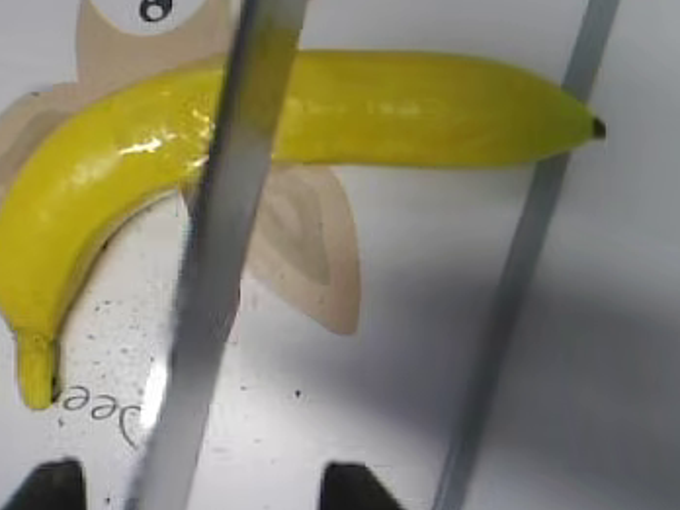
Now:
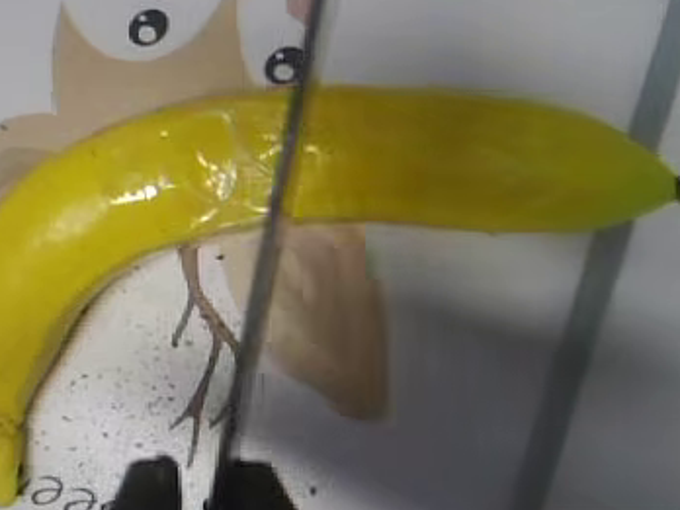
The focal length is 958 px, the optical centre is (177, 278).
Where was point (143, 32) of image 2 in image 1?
[151, 10]
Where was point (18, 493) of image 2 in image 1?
[52, 400]
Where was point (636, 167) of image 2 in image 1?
[559, 111]
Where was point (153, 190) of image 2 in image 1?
[157, 140]
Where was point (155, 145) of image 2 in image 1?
[158, 103]
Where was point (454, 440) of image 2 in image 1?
[417, 349]
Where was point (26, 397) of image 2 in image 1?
[57, 318]
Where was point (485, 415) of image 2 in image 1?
[443, 327]
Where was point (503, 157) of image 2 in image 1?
[446, 106]
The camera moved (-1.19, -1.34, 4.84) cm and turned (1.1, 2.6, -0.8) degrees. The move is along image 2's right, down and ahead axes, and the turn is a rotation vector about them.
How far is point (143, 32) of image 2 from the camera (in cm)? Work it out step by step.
In image 1: (151, 10)
Lens distortion: small
Corrected for the turn = (151, 10) rotated by (-1.1, -2.6, 0.8) degrees = (111, 29)
Shift in x = 111 − 143 = -32 px
Pixels from centre = 111 − 177 = -66 px
Depth = (focal length × move right − pixels from centre × move ahead) ÷ shift = (958 × (-1.19) − (-66) × 4.84) ÷ (-32) = (-1140.02 − (-319.44)) ÷ (-32) = -820.58 ÷ (-32) = 25.6 cm
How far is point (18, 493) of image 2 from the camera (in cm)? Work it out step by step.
In image 1: (52, 400)
Lens distortion: small
Corrected for the turn = (52, 400) rotated by (-1.1, -2.6, 0.8) degrees = (5, 418)
Shift in y = 418 − 493 = -75 px
Pixels from centre = 418 − 278 = 140 px
Depth = (focal length × move down − pixels from centre × move ahead) ÷ shift = (958 × (-1.34) − 140 × 4.84) ÷ (-75) = (-1283.72 − 677.6) ÷ (-75) = -1961.32 ÷ (-75) = 26.2 cm
